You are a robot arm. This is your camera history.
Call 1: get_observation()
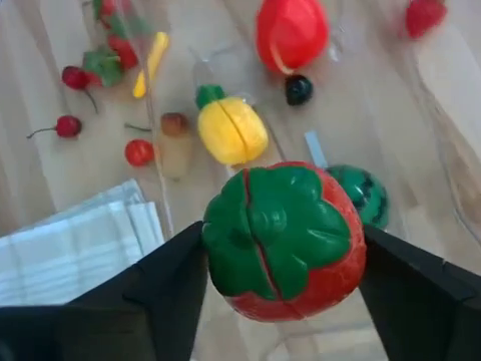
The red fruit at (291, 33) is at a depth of 0.237 metres.
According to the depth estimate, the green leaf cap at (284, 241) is 0.078 metres from the camera.
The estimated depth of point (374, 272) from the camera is 0.088 metres.
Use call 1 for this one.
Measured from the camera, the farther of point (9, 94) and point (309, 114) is point (9, 94).
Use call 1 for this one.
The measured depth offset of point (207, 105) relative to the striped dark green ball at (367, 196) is 0.035 metres.
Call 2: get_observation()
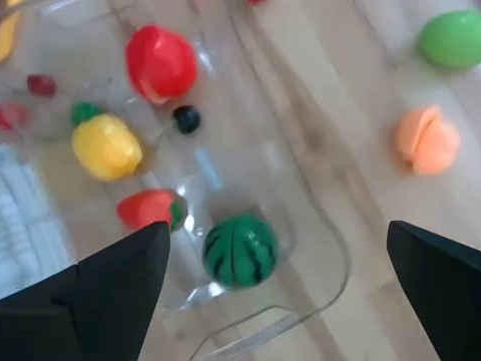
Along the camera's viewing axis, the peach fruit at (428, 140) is 0.274 metres out.
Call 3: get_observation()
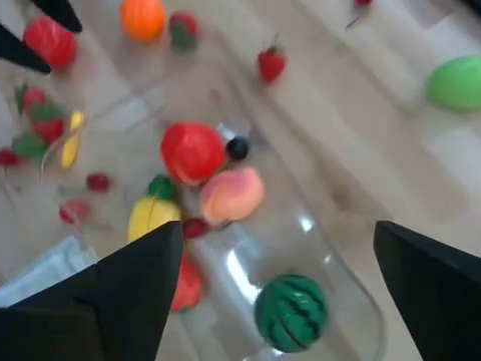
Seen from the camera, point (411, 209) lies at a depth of 0.307 metres.
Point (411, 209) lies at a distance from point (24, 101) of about 0.430 metres.
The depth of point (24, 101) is 0.376 metres.
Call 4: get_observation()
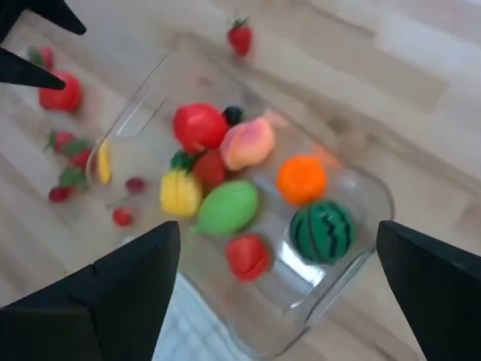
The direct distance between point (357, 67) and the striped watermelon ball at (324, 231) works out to 0.197 metres.
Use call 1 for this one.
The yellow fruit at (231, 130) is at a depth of 0.242 metres.
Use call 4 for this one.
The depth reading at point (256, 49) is 0.405 metres.
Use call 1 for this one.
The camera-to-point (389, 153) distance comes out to 0.261 metres.
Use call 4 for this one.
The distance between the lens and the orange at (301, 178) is 0.322 metres.
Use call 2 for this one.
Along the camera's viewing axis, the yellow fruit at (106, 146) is 0.268 metres out.
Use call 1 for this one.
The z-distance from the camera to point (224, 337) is 0.274 metres.
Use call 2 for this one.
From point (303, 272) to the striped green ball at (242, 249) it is 0.089 metres.
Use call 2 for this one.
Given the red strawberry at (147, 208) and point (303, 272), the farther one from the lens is point (303, 272).
